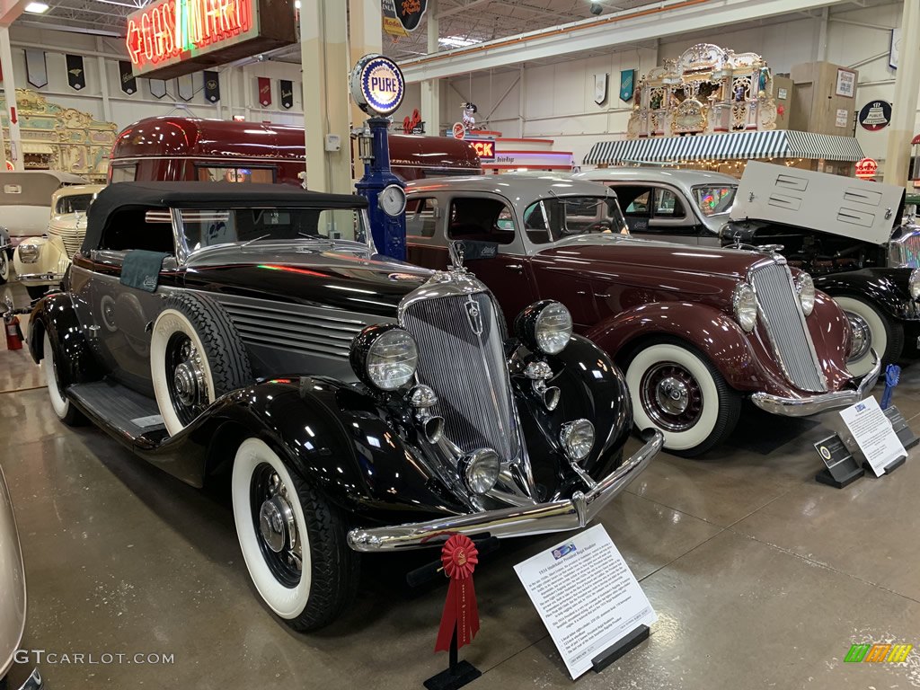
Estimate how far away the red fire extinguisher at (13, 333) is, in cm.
640.6
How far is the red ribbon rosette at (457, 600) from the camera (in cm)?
202.9
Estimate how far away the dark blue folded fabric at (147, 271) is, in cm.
364.0
